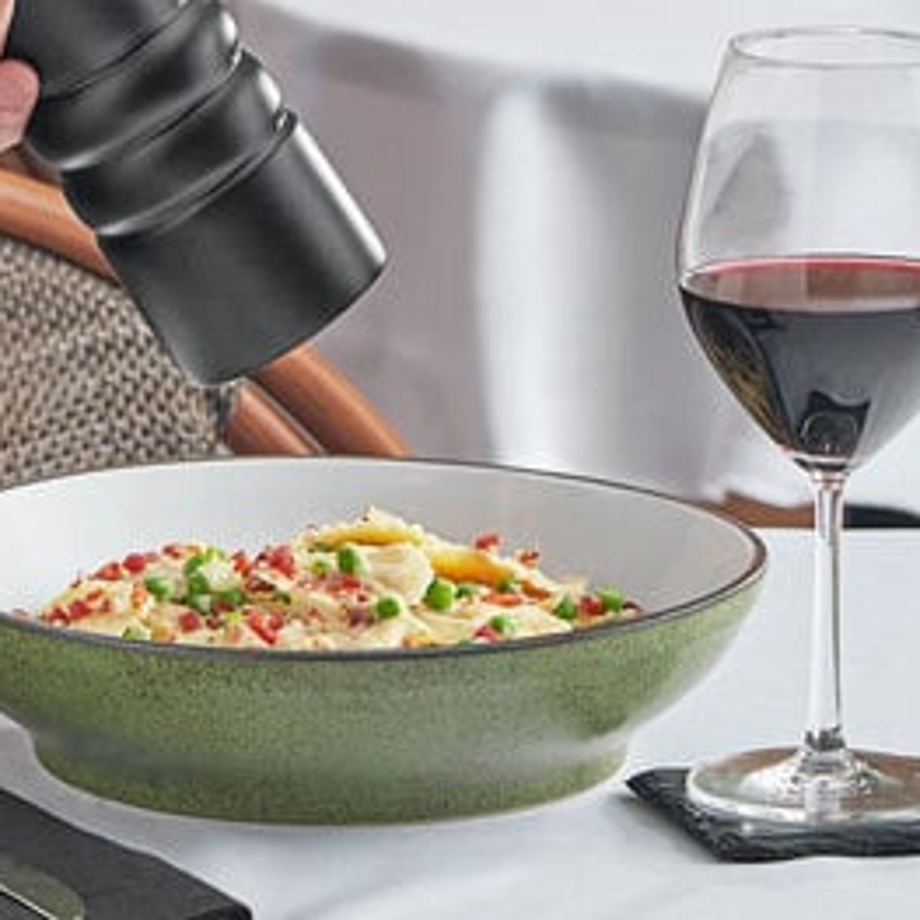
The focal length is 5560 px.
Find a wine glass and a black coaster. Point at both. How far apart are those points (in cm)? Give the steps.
Wine glass: pixel (834, 330), depth ≈ 150.9 cm
Black coaster: pixel (823, 837), depth ≈ 150.7 cm
Gap across the image ≈ 13.7 cm
Depth gap = 150.9 - 150.7 = 0.2 cm
Distance = √(gap across the image² + depth gap²) = √(13.7² + 0.2²) = 13.7 cm
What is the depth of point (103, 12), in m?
1.482
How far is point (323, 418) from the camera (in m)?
2.116
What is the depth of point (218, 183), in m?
1.482
